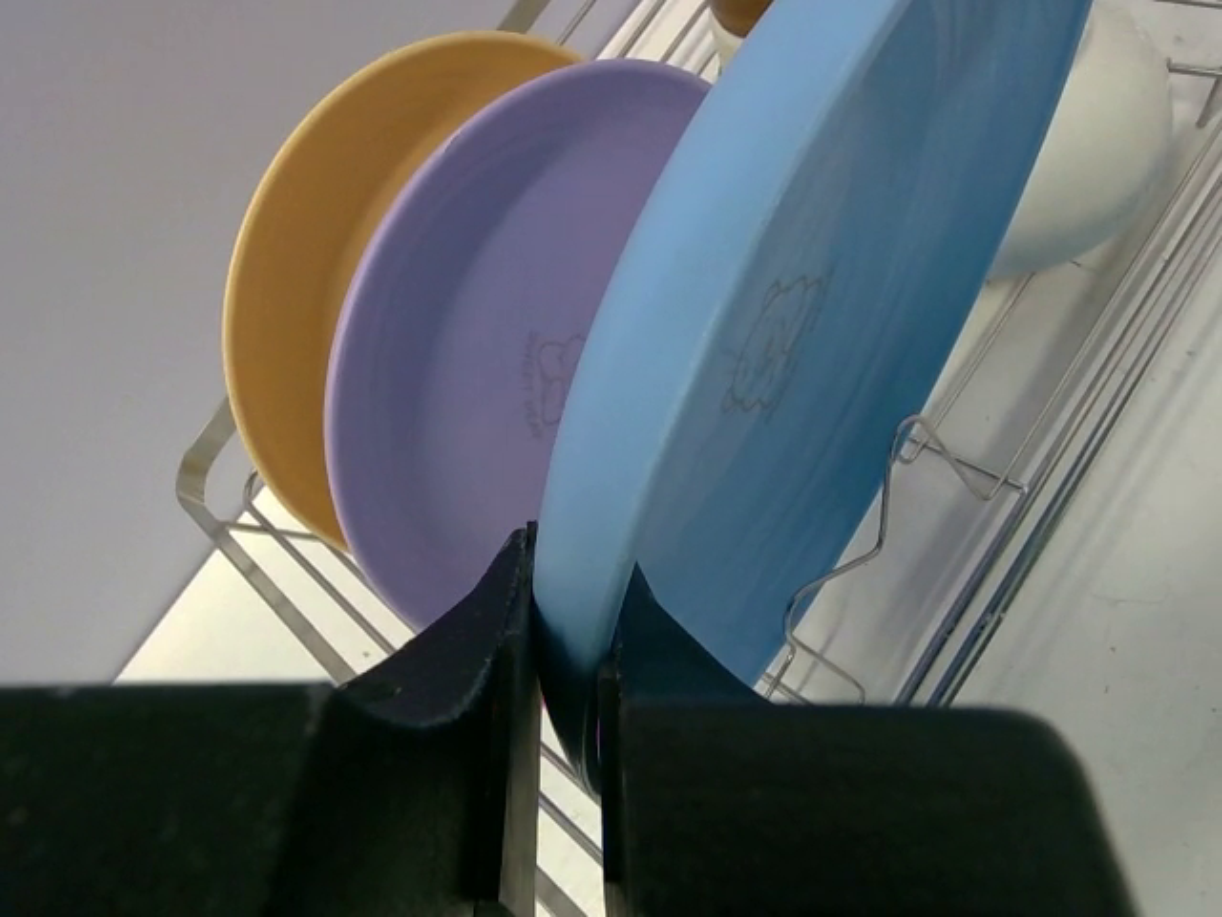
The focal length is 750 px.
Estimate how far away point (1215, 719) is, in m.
0.24
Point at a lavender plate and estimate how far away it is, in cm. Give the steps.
Position in the image: (485, 268)
Opposite edges: (370, 582), (577, 66)
Size in the image = √((577 − 370)² + (582 − 66)²) = 556 px
Physical size ≈ 15.0 cm
Distance from the camera = focal length × physical size / size in the image = 750 × 15.0 / 556 = 20.2 cm
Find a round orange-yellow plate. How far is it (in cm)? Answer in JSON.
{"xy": [337, 172], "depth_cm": 23.0}
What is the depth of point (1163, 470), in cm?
27.5
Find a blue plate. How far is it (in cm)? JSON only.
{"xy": [821, 228], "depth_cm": 15.9}
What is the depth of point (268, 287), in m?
0.23
